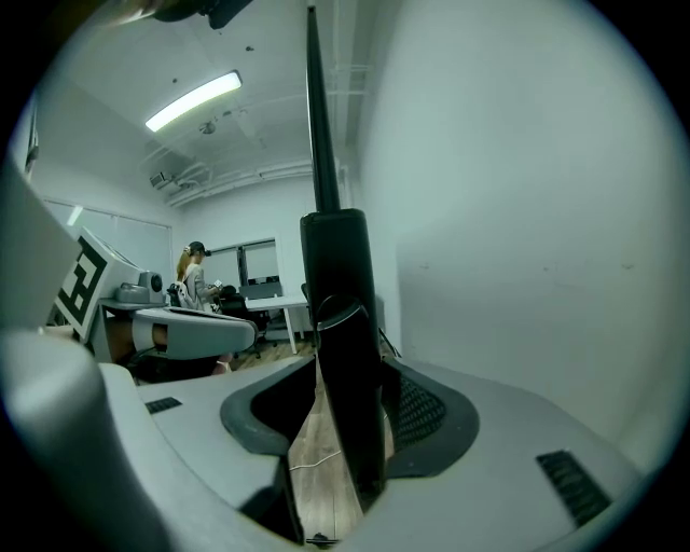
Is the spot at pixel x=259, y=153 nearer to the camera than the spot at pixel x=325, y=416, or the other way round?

the spot at pixel x=325, y=416

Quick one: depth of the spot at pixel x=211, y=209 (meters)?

2.54 meters

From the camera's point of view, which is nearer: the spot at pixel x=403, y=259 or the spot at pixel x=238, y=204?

the spot at pixel x=403, y=259

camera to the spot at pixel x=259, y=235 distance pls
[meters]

2.63 meters

